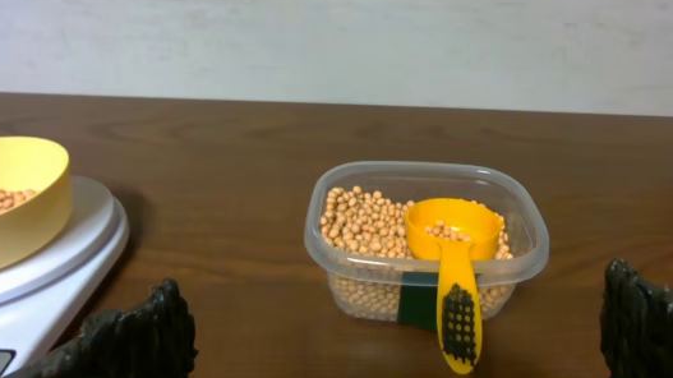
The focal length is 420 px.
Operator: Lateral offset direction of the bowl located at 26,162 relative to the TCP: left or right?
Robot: The side of the gripper that the bowl located at 26,162 is on is the left.
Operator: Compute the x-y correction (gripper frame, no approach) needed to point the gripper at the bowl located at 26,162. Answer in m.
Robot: To center the bowl located at 26,162 on the tool axis, the gripper moves 0.276 meters to the left and 0.055 meters down.
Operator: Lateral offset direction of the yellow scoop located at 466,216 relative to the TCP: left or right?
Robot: The side of the gripper that the yellow scoop located at 466,216 is on is the right.
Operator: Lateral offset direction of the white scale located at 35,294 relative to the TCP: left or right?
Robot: The side of the gripper that the white scale located at 35,294 is on is the left.
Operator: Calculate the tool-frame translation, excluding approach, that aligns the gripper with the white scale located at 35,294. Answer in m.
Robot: The alignment correction needed for the white scale located at 35,294 in the tool frame is 0.229 meters to the left and 0.114 meters down.
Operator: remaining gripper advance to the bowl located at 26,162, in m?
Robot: Ignoring sideways offset, the bowl located at 26,162 is ahead of the fingertips along the gripper's pointing direction by 0.214 meters.
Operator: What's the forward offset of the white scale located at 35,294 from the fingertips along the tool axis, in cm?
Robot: The fingertips would come level with the white scale located at 35,294 after a forward move of 13.6 centimeters.
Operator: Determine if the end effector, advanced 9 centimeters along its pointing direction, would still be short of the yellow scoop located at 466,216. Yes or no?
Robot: yes
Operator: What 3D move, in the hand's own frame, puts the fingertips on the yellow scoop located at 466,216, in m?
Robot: The TCP reaches the yellow scoop located at 466,216 after a tool-frame translation of 0.061 meters to the right, 0.092 meters down and 0.200 meters forward.
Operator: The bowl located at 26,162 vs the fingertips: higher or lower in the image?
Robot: In the image, the bowl located at 26,162 appears higher than the fingertips.
